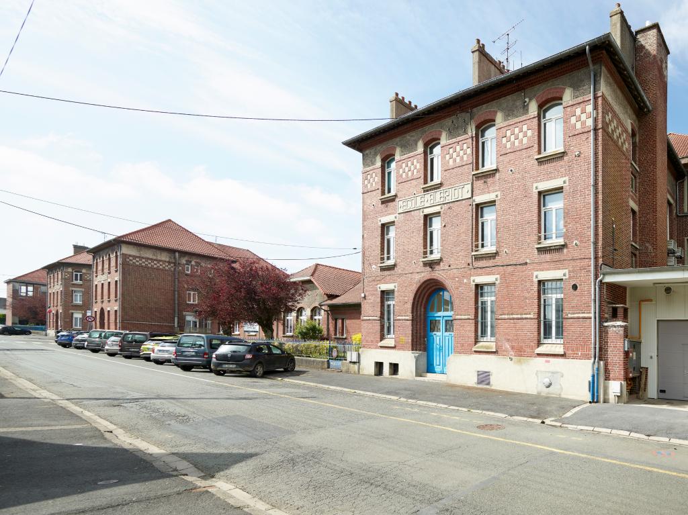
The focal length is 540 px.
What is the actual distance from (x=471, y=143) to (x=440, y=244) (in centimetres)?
390

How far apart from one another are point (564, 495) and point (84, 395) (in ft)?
40.9

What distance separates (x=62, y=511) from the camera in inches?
220

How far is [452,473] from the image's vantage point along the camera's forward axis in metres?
7.27

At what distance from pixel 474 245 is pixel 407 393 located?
5.87 m

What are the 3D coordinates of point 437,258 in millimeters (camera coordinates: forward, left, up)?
(20234, -3539, -25)

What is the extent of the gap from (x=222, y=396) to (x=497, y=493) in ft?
32.2

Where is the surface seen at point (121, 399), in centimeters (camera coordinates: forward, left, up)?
(1362, 564, -362)

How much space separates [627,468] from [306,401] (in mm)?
8234

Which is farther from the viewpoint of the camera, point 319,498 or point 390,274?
point 390,274

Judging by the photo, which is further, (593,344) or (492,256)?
(492,256)

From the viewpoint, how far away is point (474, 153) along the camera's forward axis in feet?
64.0

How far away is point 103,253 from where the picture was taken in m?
51.7

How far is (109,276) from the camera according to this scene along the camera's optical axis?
49656 mm

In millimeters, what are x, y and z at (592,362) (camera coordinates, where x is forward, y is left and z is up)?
(15391, -7130, -3010)

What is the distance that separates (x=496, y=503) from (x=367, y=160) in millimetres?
19190

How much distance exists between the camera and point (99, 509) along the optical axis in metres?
5.65

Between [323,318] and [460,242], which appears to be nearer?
[460,242]

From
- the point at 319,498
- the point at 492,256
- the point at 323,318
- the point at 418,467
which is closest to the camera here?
the point at 319,498

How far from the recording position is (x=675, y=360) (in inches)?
653

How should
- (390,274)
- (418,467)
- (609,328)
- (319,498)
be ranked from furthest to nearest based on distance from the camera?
(390,274) > (609,328) > (418,467) > (319,498)

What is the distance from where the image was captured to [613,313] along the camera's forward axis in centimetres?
1650

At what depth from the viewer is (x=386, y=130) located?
893 inches
